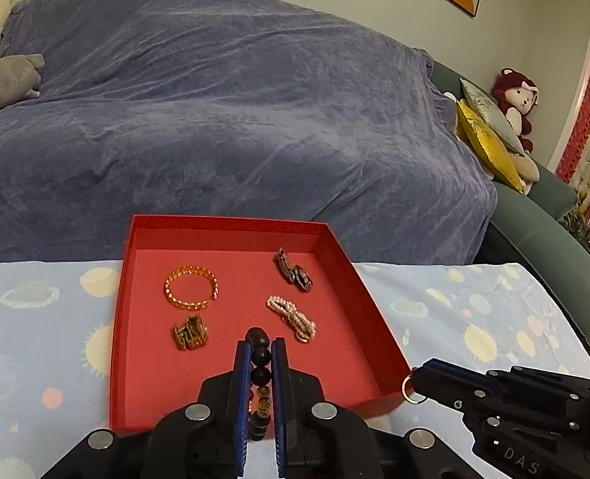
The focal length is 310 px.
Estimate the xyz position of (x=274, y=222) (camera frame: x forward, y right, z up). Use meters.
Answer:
(0.386, -0.025, 0.021)

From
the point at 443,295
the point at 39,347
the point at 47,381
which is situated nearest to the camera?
the point at 47,381

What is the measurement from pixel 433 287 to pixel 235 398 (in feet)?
1.458

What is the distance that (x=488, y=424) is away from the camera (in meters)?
0.106

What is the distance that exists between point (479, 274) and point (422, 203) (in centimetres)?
50.7

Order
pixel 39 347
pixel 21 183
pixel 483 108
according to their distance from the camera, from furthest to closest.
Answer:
pixel 483 108 → pixel 21 183 → pixel 39 347

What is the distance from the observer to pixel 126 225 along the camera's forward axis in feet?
2.383

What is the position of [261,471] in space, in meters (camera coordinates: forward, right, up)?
(0.190, -0.021, -0.173)

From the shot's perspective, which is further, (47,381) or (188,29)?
(188,29)

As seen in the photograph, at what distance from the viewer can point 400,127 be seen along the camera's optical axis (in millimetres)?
1209

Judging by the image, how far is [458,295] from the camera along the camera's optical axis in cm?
46.5

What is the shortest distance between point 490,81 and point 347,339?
2.358m

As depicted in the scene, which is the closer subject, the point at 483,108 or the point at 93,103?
the point at 93,103

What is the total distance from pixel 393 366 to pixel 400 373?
0.013 meters

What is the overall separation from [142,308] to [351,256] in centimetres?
74.8

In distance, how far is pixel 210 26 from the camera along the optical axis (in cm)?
94.8

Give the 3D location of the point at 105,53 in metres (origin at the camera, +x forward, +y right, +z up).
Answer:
(0.870, -0.675, 0.727)

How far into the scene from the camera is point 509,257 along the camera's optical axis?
3.444ft

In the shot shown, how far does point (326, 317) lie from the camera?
344 mm

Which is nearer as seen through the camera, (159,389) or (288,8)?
(159,389)

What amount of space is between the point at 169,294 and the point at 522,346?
21.03 inches

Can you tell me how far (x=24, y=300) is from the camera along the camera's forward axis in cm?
23.4

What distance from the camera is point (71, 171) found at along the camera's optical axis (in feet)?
2.027
